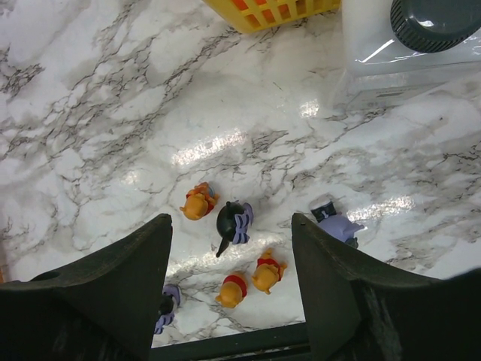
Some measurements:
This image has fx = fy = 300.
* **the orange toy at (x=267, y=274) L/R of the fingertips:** right
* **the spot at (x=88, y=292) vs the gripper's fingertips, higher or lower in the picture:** lower
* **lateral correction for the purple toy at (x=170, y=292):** left 7.8 centimeters
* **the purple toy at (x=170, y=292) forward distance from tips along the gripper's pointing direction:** 4.3 centimeters
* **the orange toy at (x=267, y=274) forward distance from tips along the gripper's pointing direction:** 3.5 centimeters
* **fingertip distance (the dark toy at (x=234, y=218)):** 12.8 centimeters
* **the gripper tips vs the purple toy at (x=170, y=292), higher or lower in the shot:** higher
